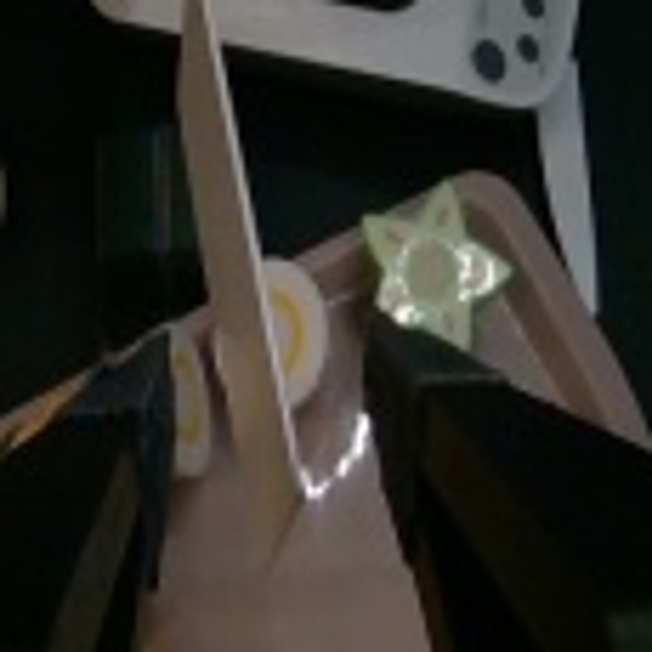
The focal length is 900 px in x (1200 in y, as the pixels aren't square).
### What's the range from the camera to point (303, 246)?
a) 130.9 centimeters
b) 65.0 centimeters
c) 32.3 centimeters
c

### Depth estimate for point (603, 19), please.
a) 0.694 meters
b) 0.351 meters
b

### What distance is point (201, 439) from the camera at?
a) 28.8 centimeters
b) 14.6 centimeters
a

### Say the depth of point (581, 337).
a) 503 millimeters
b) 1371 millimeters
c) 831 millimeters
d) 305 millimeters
d

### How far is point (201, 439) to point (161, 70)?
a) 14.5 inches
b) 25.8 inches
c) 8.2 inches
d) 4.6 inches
d

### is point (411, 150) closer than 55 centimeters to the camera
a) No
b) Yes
b

